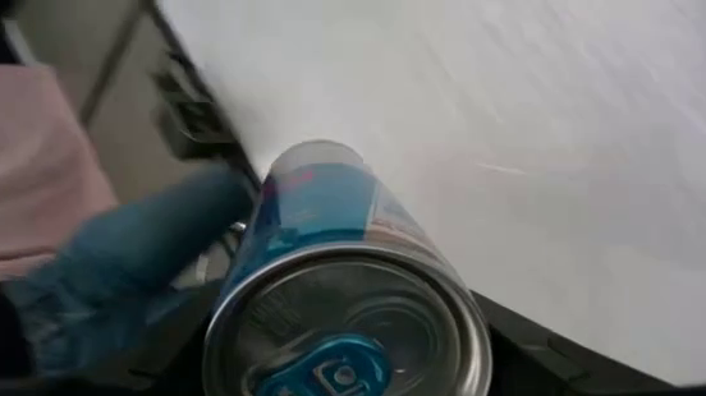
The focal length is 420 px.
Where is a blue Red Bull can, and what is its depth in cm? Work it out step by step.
Location: (348, 357)
Edges: (220, 298), (473, 301)
Span in the image = sqrt((473 - 220)**2 + (301 - 298)**2) = 253 px
True span ~ 4.3 cm
Depth = focal length * true span / span in the image = 420 * 4.3 / 253 = 7.1 cm
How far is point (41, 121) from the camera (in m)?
1.903
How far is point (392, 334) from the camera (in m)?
0.074
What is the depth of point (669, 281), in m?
0.186
